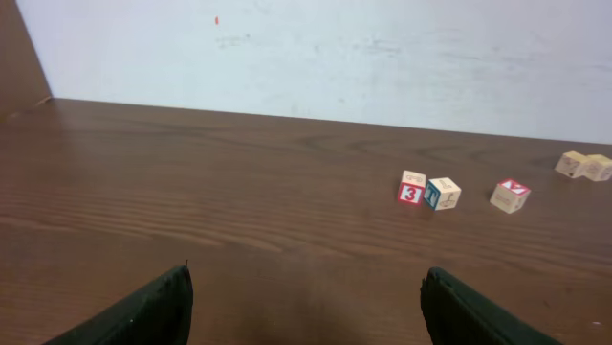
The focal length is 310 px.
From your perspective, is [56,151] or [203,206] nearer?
[203,206]

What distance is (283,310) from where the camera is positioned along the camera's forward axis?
26.7cm

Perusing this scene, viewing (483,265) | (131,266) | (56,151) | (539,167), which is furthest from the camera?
(539,167)

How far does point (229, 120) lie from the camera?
1.921ft

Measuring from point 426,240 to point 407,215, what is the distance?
0.142ft

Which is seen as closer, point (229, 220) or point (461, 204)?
point (229, 220)

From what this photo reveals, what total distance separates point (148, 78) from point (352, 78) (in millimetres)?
385

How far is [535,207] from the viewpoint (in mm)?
411

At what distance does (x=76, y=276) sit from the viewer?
28.2cm

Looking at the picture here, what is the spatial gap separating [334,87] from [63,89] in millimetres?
539

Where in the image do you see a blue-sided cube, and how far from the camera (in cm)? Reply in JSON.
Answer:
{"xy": [443, 195], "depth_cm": 37.8}

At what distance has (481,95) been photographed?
55.7cm

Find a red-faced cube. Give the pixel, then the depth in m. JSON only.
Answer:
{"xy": [510, 195], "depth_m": 0.389}

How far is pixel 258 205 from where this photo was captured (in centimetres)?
38.2

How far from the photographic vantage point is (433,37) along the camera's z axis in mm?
513

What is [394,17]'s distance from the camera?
50.1cm

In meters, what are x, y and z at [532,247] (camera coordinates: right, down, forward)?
(0.254, 0.084, 0.349)

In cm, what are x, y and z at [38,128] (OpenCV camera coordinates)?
(-45.3, -7.4, 51.6)

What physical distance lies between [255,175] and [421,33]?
35.8 centimetres
